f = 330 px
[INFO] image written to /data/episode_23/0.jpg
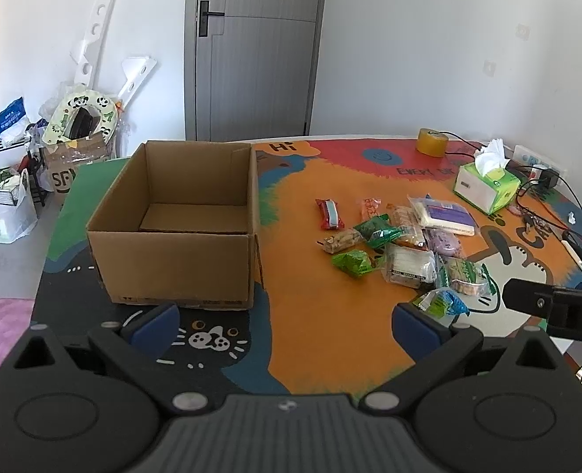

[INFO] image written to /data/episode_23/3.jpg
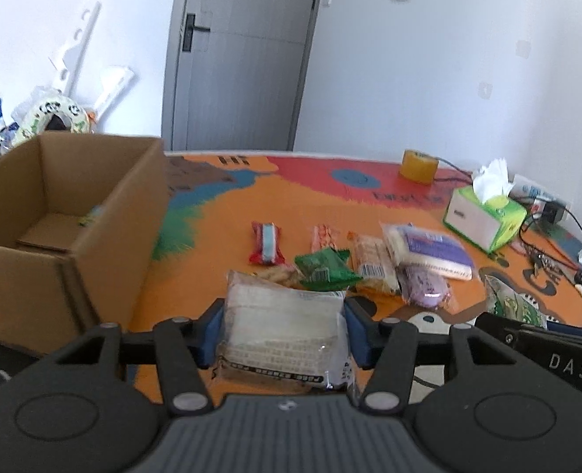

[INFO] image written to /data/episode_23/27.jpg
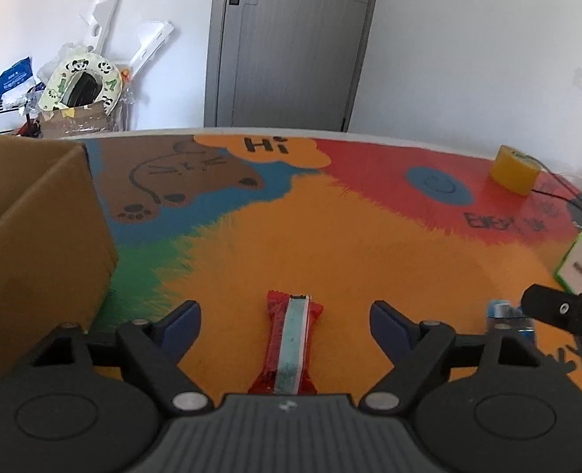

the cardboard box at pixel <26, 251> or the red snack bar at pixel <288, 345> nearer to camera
cardboard box
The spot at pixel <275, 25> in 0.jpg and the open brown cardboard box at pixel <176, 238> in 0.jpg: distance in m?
1.948
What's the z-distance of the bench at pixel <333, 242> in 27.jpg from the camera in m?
0.257
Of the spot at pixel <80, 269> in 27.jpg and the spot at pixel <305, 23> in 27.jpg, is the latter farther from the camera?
Yes.
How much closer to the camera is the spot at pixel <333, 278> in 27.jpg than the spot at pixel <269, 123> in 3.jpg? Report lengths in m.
1.769
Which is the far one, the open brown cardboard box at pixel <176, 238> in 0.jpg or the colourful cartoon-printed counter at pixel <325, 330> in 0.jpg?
colourful cartoon-printed counter
